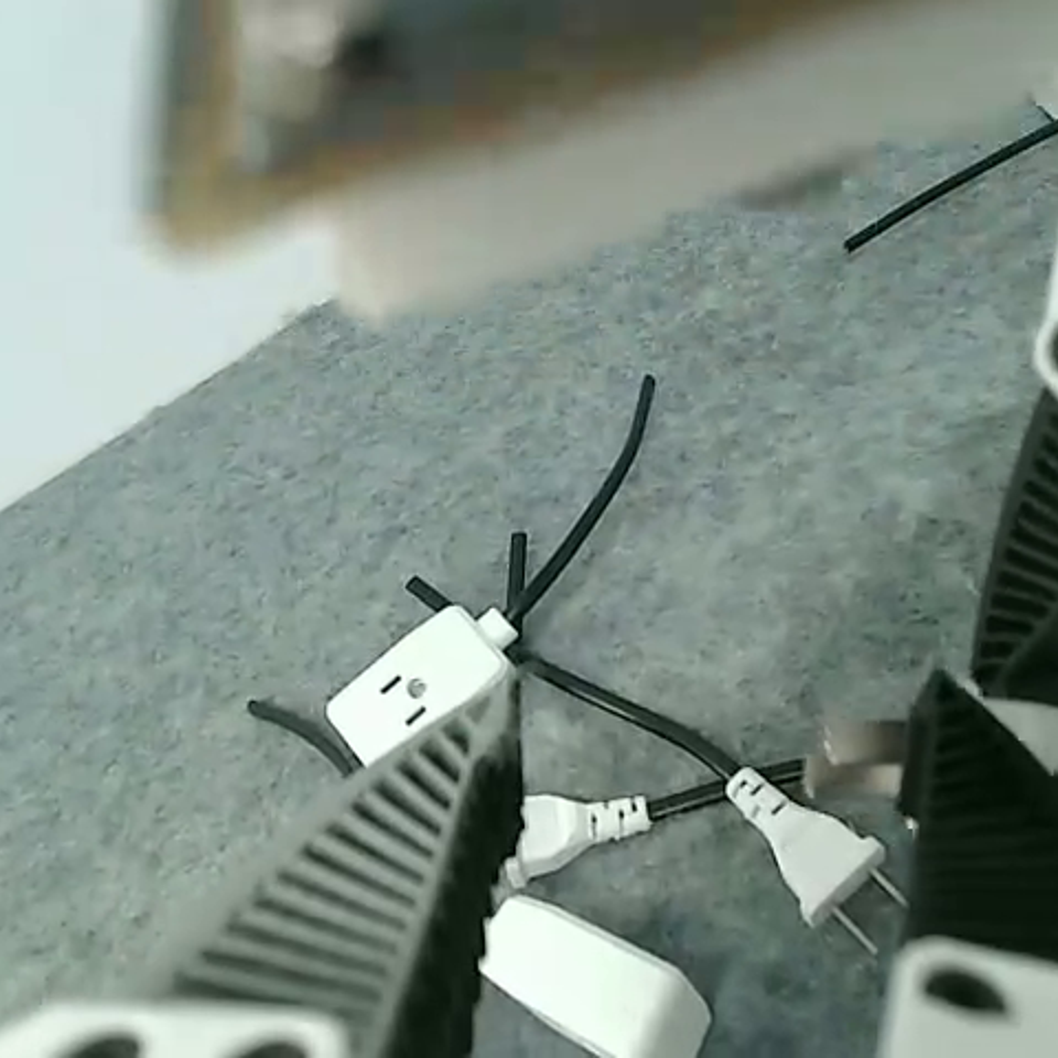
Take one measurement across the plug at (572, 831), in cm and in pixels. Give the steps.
Real size ~ 1.6 cm
Opposite edges: (556, 796), (582, 852)
Apparent size = sqrt((582 - 556)**2 + (852 - 796)**2) = 62 px
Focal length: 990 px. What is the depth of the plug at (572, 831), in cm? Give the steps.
Distance = focal length * real size / apparent size = 990 * 1.6 / 62 = 25.5 cm
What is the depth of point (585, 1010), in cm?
21.0
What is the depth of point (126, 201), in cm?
42.3
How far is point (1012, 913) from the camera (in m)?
0.083
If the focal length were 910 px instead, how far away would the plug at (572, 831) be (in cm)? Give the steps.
Distance = focal length * real size / apparent size = 910 * 1.6 / 62 = 23.5 cm
